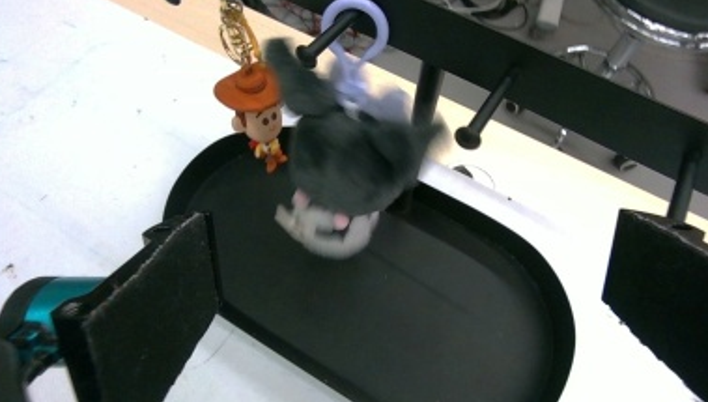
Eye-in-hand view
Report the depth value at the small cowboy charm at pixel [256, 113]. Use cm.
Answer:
22.8
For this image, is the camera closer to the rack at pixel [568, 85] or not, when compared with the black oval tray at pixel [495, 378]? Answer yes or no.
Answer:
yes
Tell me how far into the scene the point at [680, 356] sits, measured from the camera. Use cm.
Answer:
7.3
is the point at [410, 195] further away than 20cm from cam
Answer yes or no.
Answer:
yes
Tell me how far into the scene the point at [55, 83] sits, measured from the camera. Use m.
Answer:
0.381
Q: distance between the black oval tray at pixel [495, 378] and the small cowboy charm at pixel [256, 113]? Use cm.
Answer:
22.9
